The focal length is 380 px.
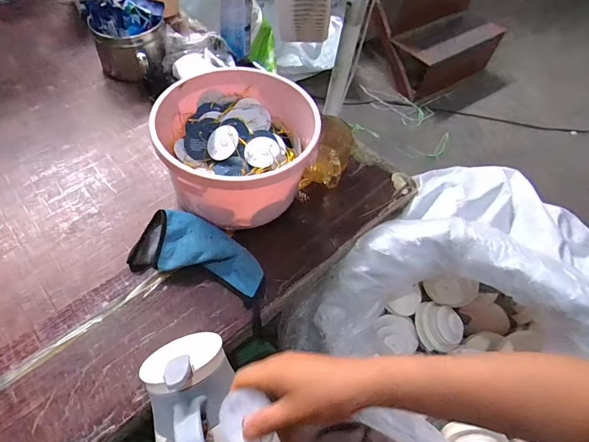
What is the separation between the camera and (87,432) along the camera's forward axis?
1.306 ft

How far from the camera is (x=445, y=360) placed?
13.12 inches

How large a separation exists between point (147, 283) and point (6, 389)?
19.0 centimetres

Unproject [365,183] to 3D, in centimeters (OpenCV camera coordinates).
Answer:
(11.3, -6.0, 63.3)

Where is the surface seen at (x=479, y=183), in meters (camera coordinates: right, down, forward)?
(0.300, -0.061, 0.650)

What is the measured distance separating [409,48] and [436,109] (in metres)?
0.35

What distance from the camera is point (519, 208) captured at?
2.112 ft

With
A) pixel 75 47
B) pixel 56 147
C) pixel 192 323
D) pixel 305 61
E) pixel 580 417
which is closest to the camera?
pixel 580 417

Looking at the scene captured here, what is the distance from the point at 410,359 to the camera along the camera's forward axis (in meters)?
0.33

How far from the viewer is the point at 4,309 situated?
460 millimetres

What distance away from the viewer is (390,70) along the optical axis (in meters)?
2.25

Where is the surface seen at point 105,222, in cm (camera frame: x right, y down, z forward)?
(-28.1, 0.3, 54.7)

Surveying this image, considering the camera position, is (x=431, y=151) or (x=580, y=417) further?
(x=431, y=151)

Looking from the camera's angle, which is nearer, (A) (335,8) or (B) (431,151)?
(A) (335,8)

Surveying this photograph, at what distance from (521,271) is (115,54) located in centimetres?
75.4

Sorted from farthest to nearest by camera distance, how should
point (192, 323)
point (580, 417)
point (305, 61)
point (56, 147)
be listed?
point (305, 61)
point (56, 147)
point (192, 323)
point (580, 417)

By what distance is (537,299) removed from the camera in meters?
0.49

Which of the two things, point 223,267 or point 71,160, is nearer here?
point 223,267

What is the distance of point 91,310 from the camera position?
0.47m

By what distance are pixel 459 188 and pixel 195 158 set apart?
1.408 feet

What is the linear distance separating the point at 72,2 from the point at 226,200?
77.3 cm

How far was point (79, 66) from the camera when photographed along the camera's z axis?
2.473 feet

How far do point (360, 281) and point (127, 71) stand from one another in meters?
0.58
